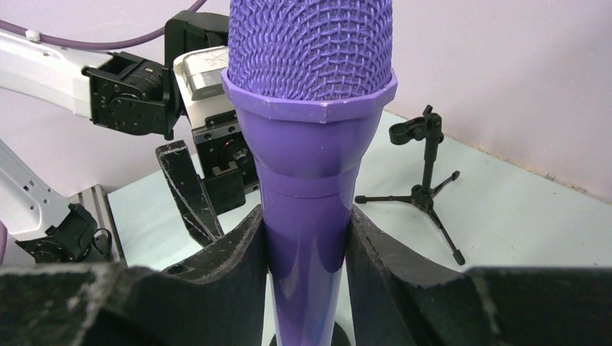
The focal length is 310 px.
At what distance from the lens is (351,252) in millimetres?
114

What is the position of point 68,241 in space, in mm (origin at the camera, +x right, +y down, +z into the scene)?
(-350, 98, 449)

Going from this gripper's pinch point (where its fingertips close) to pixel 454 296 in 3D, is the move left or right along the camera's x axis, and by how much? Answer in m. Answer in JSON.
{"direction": "right", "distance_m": 0.020}

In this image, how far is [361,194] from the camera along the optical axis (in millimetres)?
616

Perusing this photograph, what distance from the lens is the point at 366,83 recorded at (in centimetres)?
7.4

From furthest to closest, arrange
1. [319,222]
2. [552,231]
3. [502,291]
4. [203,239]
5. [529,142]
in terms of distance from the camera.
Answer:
1. [529,142]
2. [552,231]
3. [203,239]
4. [319,222]
5. [502,291]

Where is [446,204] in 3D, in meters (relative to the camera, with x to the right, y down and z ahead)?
(0.251, 0.055, 0.564)

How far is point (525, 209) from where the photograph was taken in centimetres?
53.2

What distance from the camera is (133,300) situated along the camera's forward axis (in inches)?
1.44

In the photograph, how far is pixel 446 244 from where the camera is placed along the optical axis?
0.50m

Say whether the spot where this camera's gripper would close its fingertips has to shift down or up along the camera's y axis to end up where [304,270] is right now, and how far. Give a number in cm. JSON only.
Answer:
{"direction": "down", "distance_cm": 1.9}

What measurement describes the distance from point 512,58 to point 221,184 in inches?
22.57

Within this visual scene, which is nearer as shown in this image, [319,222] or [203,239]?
[319,222]

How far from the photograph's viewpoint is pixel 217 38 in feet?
0.83

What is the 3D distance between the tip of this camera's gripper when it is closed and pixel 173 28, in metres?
0.22

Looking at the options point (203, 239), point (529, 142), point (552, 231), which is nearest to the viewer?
point (203, 239)

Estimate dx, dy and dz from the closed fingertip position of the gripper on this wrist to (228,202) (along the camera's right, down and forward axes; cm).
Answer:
(-7.4, 0.9, 13.8)

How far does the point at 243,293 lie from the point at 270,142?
0.04m

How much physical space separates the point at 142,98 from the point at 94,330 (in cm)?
30.1

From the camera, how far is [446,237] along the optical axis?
49.7cm

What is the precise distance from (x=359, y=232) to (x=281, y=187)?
0.104ft

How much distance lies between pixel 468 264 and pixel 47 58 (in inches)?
22.40

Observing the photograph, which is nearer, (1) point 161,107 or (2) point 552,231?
(1) point 161,107

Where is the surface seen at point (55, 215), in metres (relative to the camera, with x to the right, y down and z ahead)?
(-0.361, 0.058, 0.438)

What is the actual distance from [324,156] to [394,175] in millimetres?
590

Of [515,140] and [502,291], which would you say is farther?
[515,140]

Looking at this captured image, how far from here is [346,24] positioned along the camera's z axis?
68 millimetres
